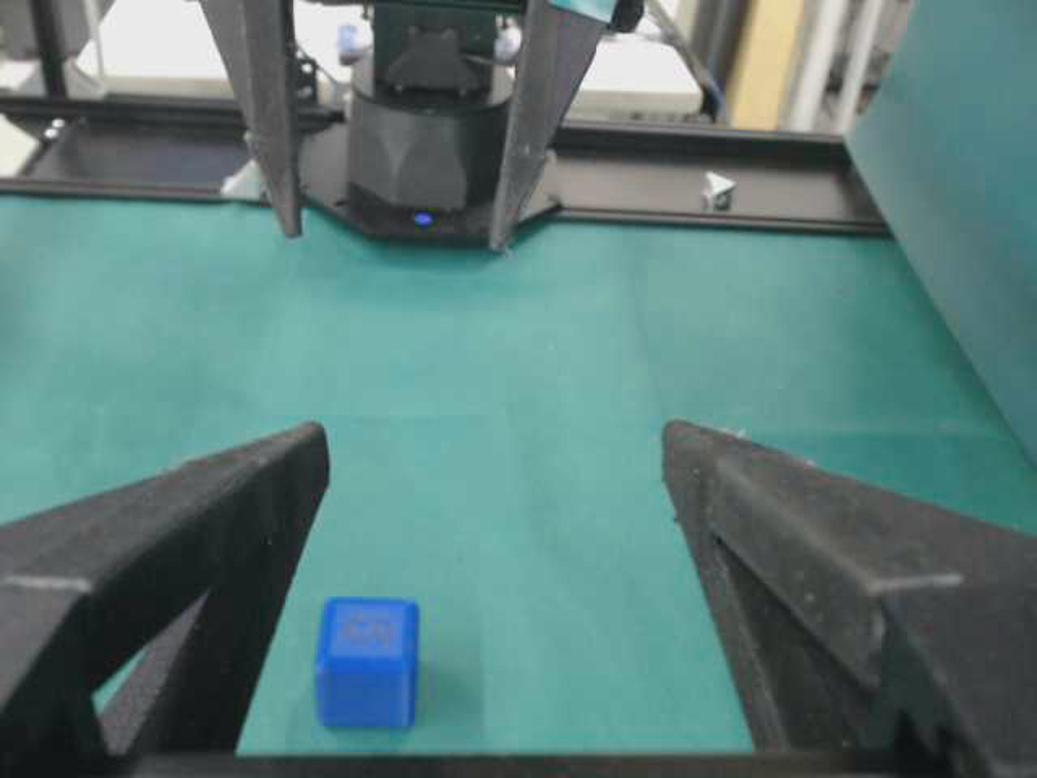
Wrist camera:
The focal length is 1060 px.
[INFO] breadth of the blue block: 38 mm
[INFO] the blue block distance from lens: 411 mm
